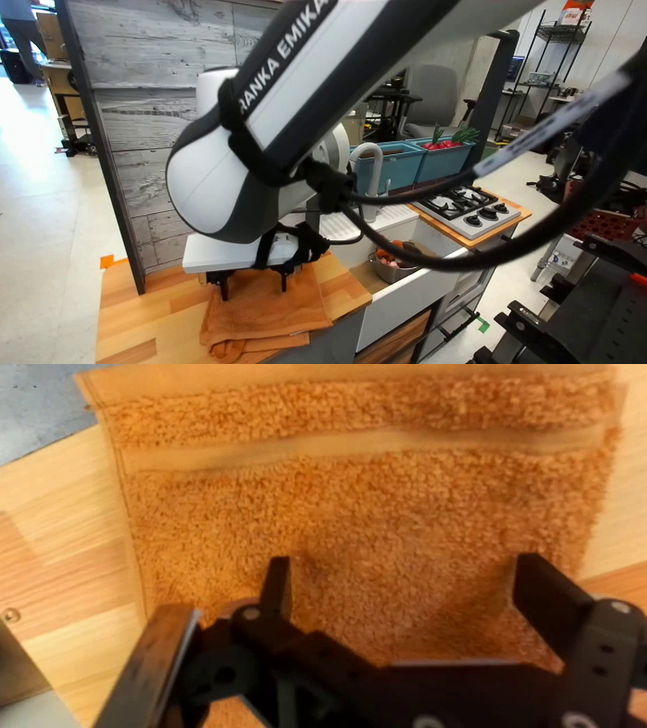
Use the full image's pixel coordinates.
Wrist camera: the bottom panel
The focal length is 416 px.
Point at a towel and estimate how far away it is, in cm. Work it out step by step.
Pixel: (371, 513)
Edge pixels: (123, 494), (606, 494)
Size in pixels = 606 - 123 = 483 px
Real size ≈ 17.9 cm
Distance = focal length · real size / size in pixels = 416 · 17.9 / 483 = 15.4 cm
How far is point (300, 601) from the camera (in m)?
0.170
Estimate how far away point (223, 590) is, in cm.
16.9
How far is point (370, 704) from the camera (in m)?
0.074
